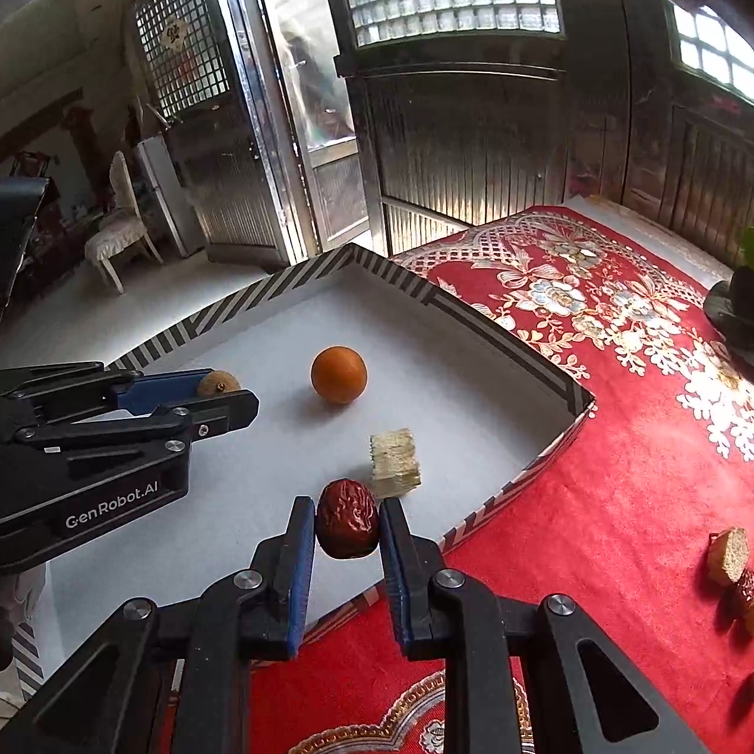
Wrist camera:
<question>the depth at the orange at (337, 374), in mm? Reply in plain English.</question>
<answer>The depth of the orange at (337, 374) is 200 mm.</answer>
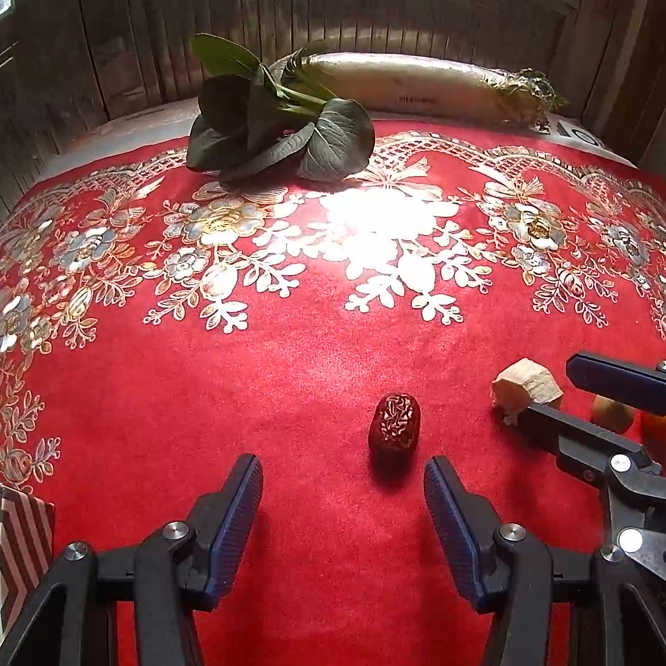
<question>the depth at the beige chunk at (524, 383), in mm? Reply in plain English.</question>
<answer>The depth of the beige chunk at (524, 383) is 133 mm.</answer>
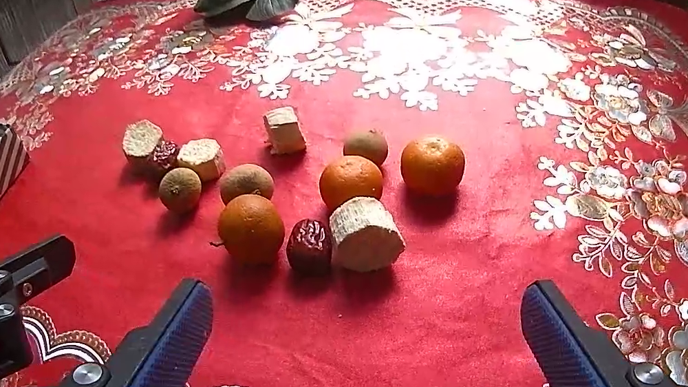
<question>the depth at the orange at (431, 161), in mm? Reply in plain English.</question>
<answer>The depth of the orange at (431, 161) is 215 mm.</answer>
